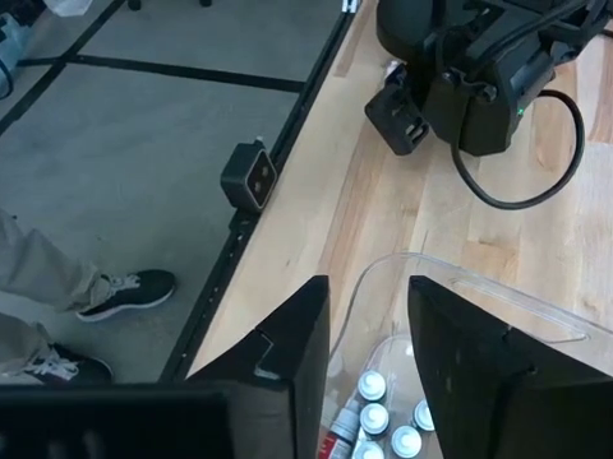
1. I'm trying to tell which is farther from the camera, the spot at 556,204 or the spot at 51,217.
The spot at 51,217
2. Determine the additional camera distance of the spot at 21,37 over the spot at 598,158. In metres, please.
~1.77m
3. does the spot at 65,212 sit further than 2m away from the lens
No
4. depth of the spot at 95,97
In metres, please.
~1.88m
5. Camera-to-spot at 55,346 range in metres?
~1.14m
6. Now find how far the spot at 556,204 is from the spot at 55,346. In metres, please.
~1.22m
